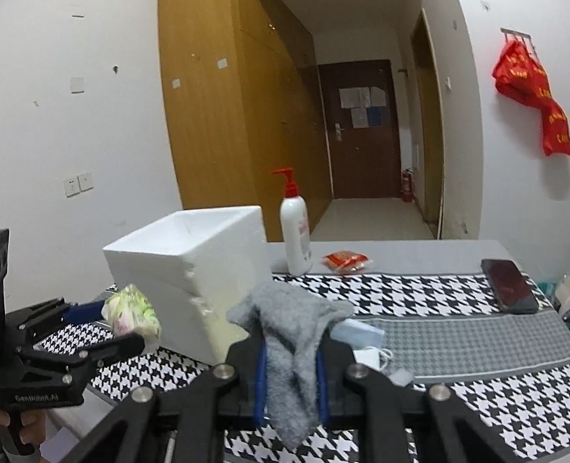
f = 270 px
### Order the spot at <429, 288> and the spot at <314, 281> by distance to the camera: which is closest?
the spot at <429, 288>

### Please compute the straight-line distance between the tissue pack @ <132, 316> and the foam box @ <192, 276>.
93 mm

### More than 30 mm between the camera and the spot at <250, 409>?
yes

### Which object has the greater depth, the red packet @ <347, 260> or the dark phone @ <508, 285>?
the red packet

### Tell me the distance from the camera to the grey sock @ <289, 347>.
102 mm

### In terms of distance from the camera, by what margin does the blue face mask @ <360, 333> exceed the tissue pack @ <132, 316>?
117 mm

